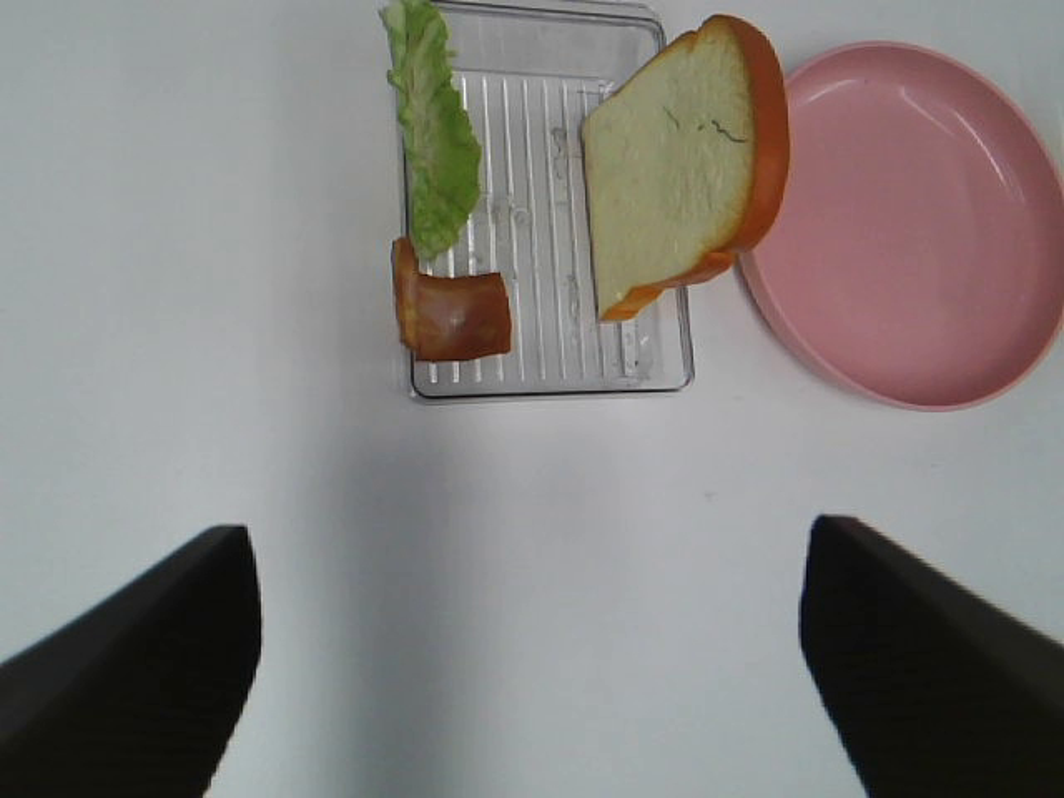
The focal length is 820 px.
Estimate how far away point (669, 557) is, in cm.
41.5
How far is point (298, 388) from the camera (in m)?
0.382
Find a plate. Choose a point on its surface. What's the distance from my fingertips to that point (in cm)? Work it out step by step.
Where the fingertips would meet: at (528, 577), depth: about 12.1 cm
Plate: at (906, 273), depth: about 47.4 cm
Forward = object depth - fingertip depth = 47.4 - 12.1 = 35.3 cm
Right of the fingertips: about 21.7 cm
Down from the fingertips: about -8.3 cm
Straight-line distance = sqrt(forward^2 + right^2 + down^2) = sqrt(35.3^2 + 21.7^2 + (-8.3)^2) = 42.3 cm
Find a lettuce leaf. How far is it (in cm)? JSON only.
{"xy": [441, 145], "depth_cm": 39.3}
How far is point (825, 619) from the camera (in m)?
0.114
